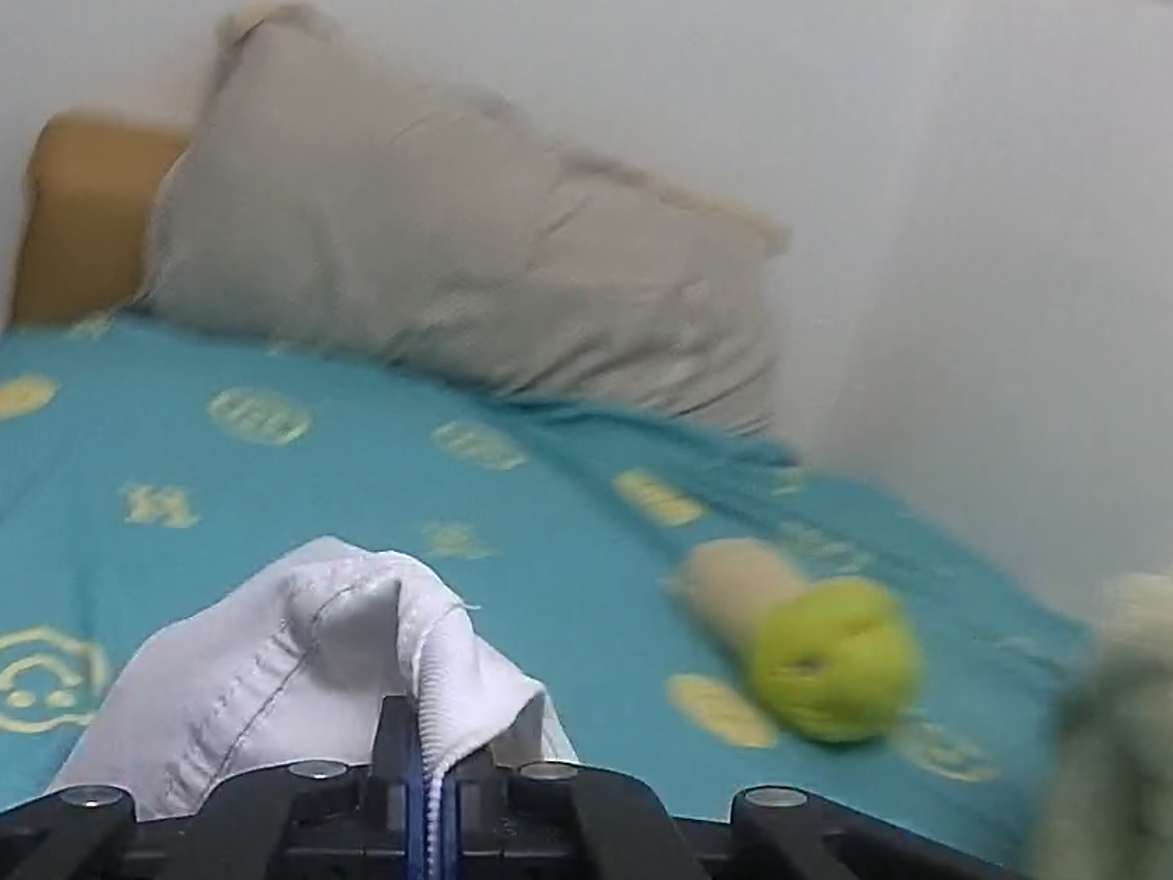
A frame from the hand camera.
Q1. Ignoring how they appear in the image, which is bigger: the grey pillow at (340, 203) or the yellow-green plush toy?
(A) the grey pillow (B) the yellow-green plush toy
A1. (A)

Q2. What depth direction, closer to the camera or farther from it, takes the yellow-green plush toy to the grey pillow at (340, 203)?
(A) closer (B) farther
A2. (B)

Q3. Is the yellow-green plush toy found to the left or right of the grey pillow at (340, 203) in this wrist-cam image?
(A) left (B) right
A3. (B)

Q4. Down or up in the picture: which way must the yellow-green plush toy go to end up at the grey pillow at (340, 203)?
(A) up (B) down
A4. (A)

